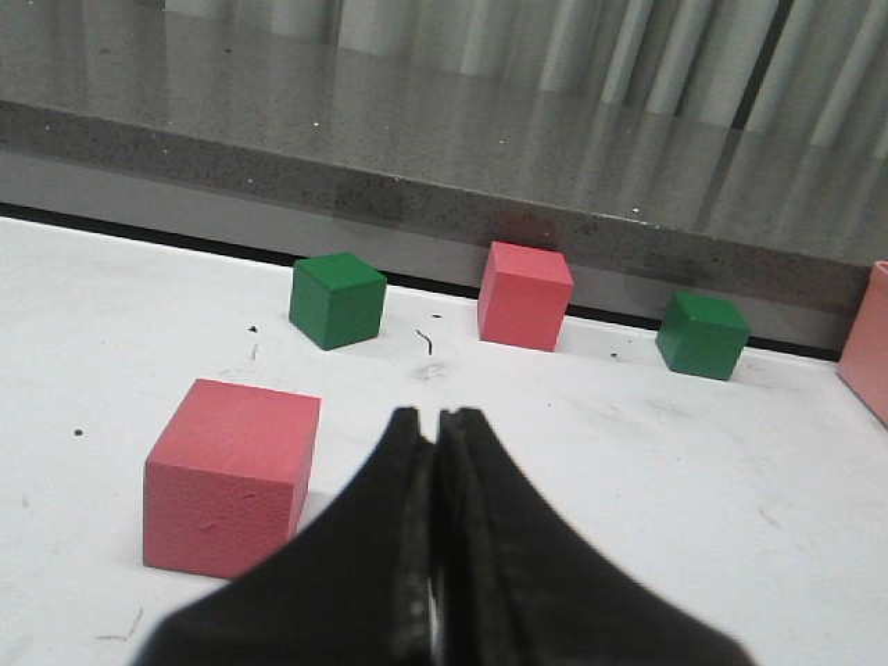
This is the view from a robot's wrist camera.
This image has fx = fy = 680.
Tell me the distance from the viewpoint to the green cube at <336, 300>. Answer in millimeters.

It's 456 millimeters away.

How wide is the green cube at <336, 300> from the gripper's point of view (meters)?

Approximately 0.066 meters.

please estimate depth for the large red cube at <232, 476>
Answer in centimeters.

The depth is 26.8 centimeters.

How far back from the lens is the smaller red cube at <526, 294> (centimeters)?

I'd say 50.7 centimeters.

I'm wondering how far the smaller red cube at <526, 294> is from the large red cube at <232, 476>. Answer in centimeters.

Straight line: 28.8 centimeters.

